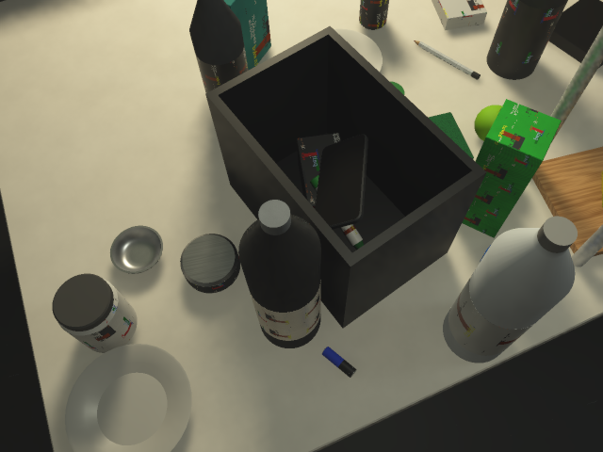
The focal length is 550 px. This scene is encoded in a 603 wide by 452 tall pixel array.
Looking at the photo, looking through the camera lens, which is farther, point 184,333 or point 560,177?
point 560,177

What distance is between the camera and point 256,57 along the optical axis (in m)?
1.002

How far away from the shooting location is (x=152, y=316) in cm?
79.4

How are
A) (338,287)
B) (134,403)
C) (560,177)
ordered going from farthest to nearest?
(560,177) > (134,403) > (338,287)

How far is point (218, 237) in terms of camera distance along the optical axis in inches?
31.94

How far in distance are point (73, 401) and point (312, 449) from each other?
1.053 ft

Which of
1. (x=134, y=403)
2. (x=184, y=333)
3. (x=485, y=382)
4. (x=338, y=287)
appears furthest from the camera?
(x=485, y=382)

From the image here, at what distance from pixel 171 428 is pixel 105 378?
4.65 inches

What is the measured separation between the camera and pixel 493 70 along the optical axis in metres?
0.988

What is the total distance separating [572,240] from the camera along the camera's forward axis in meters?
0.489

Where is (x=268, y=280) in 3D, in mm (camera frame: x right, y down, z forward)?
(-34, 55, 556)

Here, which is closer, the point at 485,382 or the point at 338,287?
the point at 338,287

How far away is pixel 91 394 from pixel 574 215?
0.746m

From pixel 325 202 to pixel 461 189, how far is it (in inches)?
7.50

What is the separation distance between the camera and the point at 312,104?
84.5cm

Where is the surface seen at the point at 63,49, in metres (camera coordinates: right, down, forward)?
(-0.457, -0.339, 1.050)

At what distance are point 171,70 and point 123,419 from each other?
0.620m

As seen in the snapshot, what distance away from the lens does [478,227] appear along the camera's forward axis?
32.86 inches

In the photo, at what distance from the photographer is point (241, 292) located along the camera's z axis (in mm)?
807

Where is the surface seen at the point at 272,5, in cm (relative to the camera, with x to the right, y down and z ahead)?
(-5.7, -44.0, 109.0)

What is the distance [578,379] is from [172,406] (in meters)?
1.162

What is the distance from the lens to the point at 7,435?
1419 mm

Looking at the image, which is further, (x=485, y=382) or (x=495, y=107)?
(x=485, y=382)
